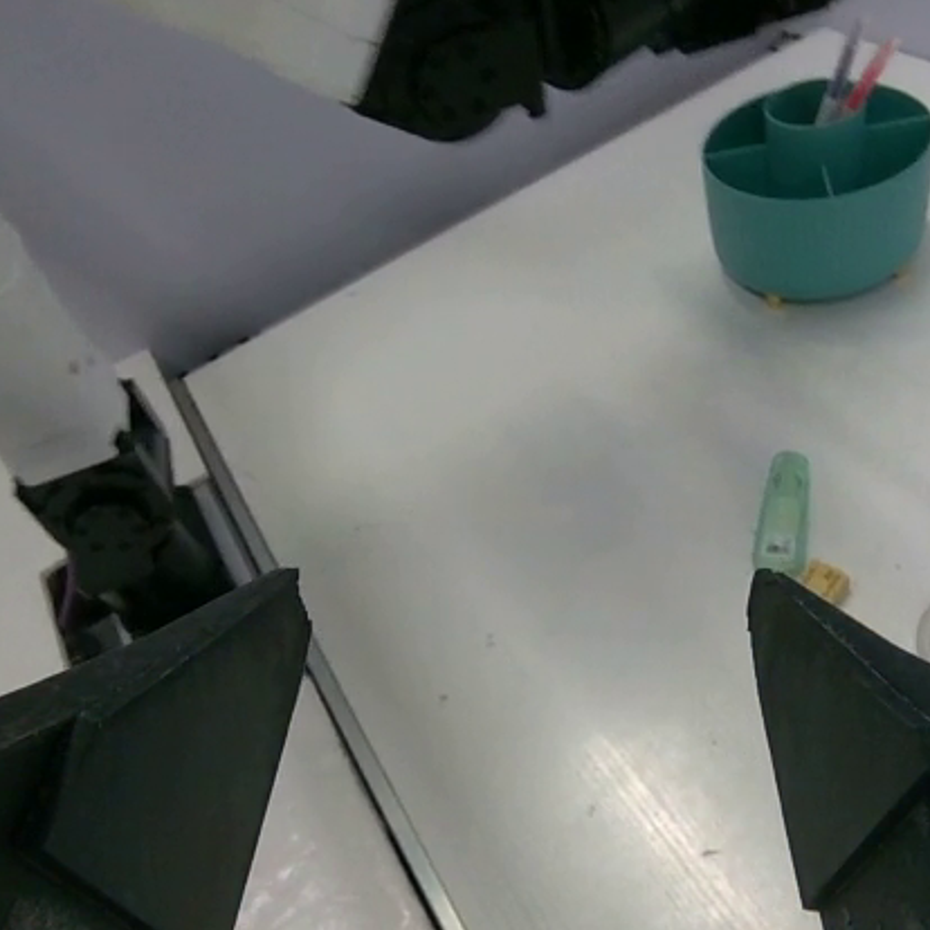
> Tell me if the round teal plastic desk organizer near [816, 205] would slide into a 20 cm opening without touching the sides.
yes
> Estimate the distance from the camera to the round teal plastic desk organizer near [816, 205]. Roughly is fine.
53 cm
